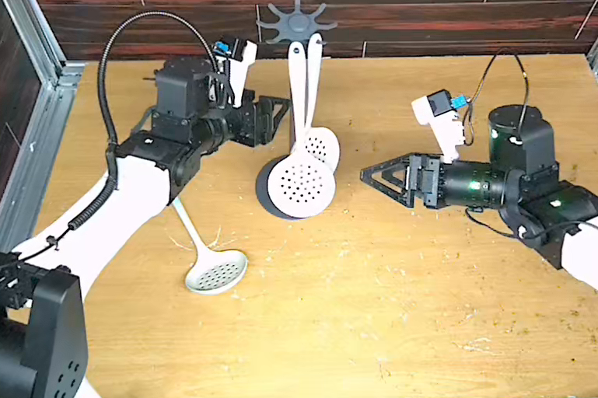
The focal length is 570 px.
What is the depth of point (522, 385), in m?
0.829
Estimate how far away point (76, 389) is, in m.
0.494
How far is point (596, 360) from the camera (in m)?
0.852
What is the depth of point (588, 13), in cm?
116.3
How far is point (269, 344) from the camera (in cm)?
86.5
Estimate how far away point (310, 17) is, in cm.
72.8
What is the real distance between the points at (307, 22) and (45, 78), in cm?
76.4
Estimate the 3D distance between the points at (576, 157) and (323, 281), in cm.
55.0
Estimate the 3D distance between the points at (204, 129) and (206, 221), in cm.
33.2
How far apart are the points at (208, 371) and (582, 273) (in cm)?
54.7
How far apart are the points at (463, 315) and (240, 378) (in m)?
0.355
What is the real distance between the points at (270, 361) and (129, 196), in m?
0.421
